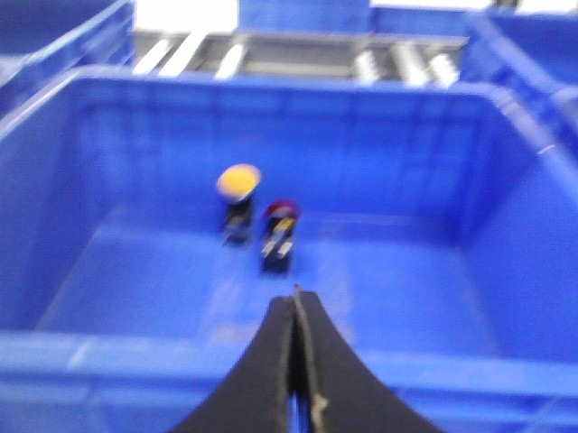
Q: Report the depth value at the red button at (278, 212).
A: roughly 450 millimetres
Q: Could you check if the yellow button at (239, 180) is closer to the camera than 200 millimetres?
A: no
Q: Guess how far the point at (358, 368) is from the lens.
A: roughly 79 millimetres
Q: Next, the distance between the red button at (278, 212) and the yellow button at (239, 180).
A: roughly 54 millimetres
Q: Which one's nearer, the point at (542, 330) or the point at (181, 159)?
A: the point at (542, 330)
Q: Is the point at (401, 181) at less than 200 millimetres from the camera?
A: no
Q: distance from camera to the point at (548, 225)?
A: roughly 317 millimetres
Q: dist the point at (542, 330) to the point at (120, 409)?
A: roughly 278 millimetres
